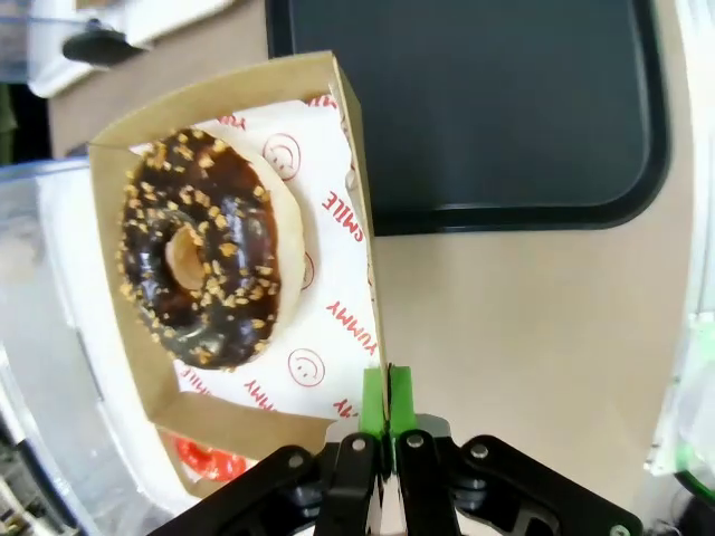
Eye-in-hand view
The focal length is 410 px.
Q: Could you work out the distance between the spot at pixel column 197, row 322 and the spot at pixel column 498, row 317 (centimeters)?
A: 21.2 centimeters
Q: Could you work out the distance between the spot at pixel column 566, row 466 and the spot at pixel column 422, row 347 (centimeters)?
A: 17.8 centimeters
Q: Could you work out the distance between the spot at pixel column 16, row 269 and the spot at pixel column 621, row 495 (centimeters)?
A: 64.9 centimeters
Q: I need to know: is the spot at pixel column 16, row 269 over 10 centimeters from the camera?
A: yes
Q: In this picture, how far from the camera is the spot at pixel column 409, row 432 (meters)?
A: 0.105 meters
